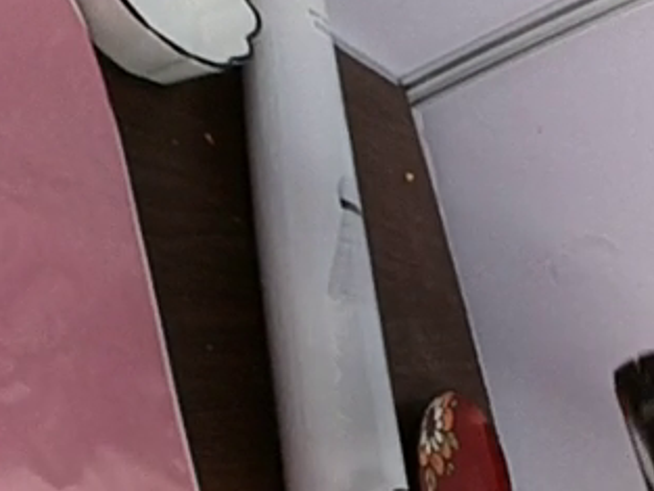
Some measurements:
1. Range to pixel (469,458)? I need it in metres.
About 0.540 meters.
2. Order pixel (260,1) and pixel (76,295) by distance to the camera: which is closest?
Pixel (76,295).
3. I want the one farther from the camera, pixel (563,226) or pixel (111,209).
Pixel (563,226).
4. Which one is more in the foreground, pixel (546,113) or pixel (40,402)?
Pixel (40,402).
5. Estimate the distance that separates pixel (111,209) and pixel (469,458). I need it in metres.
About 0.363 meters.
